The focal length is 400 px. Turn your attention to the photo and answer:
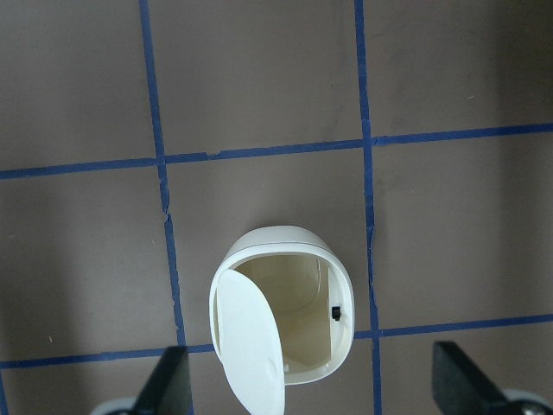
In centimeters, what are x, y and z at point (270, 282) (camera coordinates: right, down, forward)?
(-1.4, 9.3, 47.7)

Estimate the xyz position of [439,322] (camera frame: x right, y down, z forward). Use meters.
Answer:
(0.201, 0.150, 0.508)

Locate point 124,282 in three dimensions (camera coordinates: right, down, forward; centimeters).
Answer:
(-19.3, 9.5, 49.0)

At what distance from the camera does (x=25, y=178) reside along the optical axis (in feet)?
1.531

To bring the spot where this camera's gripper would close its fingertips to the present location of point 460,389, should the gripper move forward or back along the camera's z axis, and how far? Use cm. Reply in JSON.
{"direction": "back", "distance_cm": 3.8}

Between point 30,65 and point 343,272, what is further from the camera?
point 30,65

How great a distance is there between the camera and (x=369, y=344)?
1.671 feet

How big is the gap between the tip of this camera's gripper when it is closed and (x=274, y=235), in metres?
0.248

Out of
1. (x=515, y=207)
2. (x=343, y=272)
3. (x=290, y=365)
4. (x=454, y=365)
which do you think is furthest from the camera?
(x=515, y=207)

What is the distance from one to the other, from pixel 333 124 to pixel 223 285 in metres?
0.230

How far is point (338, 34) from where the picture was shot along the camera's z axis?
17.77 inches

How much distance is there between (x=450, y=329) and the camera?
0.509m

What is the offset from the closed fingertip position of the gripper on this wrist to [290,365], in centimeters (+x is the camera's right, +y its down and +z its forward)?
(-0.2, 9.7, 23.2)

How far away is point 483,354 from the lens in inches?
20.28

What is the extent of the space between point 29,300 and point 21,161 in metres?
0.171

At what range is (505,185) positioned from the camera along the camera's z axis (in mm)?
483

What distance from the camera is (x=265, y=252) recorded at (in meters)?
0.354

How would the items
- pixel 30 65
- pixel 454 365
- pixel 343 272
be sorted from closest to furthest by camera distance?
1. pixel 454 365
2. pixel 343 272
3. pixel 30 65

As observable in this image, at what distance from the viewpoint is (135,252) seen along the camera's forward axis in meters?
0.485

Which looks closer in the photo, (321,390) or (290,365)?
(290,365)

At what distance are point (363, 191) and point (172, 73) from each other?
260mm

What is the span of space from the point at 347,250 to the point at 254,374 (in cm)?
20.1

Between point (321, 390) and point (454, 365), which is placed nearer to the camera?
point (454, 365)

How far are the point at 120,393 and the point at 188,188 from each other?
283 mm

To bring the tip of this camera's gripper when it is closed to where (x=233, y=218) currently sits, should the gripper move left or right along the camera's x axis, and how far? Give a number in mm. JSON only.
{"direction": "left", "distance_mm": 69}

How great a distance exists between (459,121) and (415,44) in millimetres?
103

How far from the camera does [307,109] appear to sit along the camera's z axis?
464 mm
